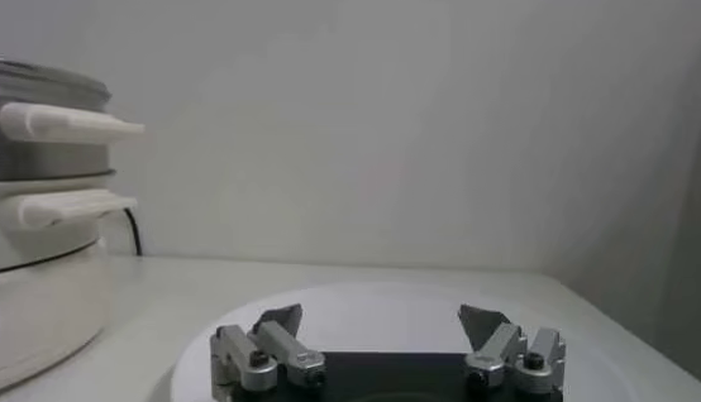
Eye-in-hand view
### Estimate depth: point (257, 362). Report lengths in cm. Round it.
15

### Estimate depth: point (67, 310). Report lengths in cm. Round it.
33

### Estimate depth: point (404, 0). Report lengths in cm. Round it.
58

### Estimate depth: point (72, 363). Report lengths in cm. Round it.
33

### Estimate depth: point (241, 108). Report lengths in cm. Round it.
62

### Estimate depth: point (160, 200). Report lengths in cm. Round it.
64

